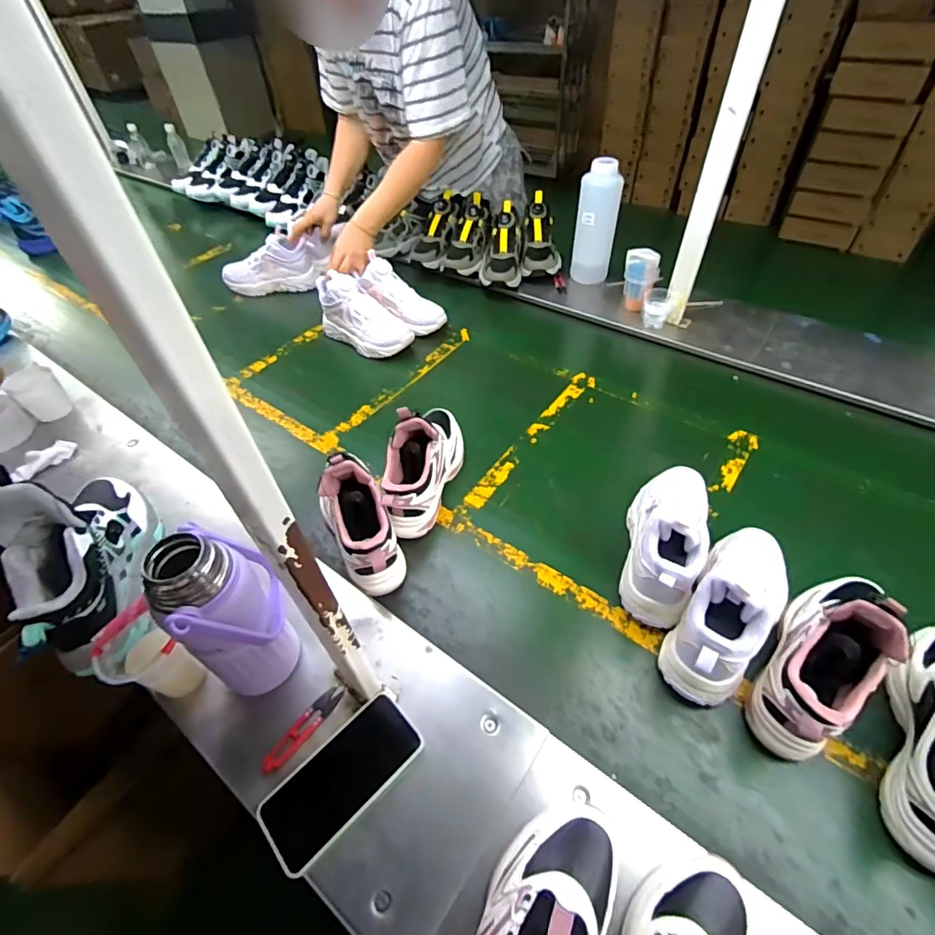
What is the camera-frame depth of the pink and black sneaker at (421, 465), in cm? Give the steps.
Edges: (435, 408), (410, 539)
Real span parallel to the image plane ≈ 21.0 cm
Span in the image = √((435 - 410)² + (539 - 408)²) = 133 px
Focal length ≈ 480 px
Distance from the camera = focal length · real span / span in the image = 480 · 21.0 / 133 = 75.8 cm
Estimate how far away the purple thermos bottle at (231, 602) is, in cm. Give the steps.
Edges: (155, 545), (294, 670)
Real span parallel to the image plane ≈ 19.3 cm
Span in the image = √((294 - 155)² + (670 - 545)²) = 187 px
Distance from the camera = focal length · real span / span in the image = 480 · 19.3 / 187 = 49.5 cm
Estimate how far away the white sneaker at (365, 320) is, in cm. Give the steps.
Edges: (318, 278), (400, 352)
Real span parallel to the image plane ≈ 24.3 cm
Span in the image = √((400 - 318)² + (352 - 278)²) = 110 px
Distance from the camera = focal length · real span / span in the image = 480 · 24.3 / 110 = 106.0 cm
